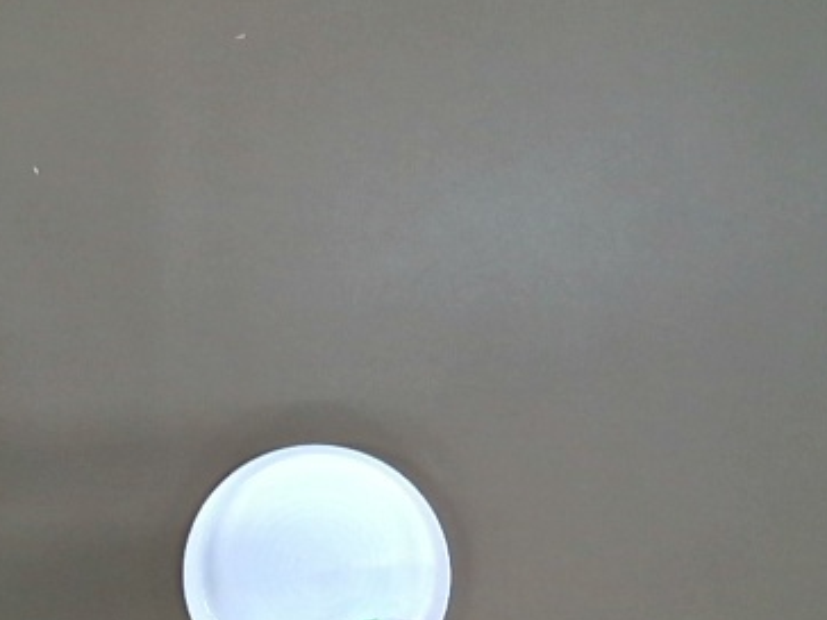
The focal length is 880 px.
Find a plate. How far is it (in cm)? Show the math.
Location: (314, 541)
Opposite edges: (185, 575), (450, 575)
Size in the image = 450 - 185 = 265 px
True size ≈ 18.4 cm
Distance from the camera = focal length × true size / size in the image = 880 × 18.4 / 265 = 61.1 cm
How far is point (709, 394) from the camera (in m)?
0.610
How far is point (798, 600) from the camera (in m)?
0.621
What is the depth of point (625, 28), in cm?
59.1
